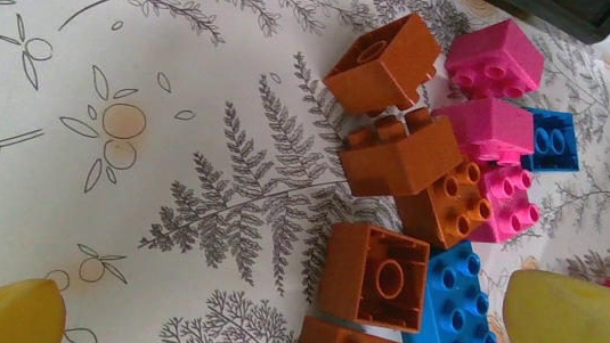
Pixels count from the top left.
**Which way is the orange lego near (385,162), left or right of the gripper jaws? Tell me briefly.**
right

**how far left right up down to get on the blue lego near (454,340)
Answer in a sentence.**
I'd say 67 mm to the right and 73 mm down.

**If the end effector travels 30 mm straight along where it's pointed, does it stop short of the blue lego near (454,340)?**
Yes

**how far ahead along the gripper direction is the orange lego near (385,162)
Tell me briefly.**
Estimated 68 mm.

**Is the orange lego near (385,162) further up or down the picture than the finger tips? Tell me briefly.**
The orange lego near (385,162) is further up in the picture.

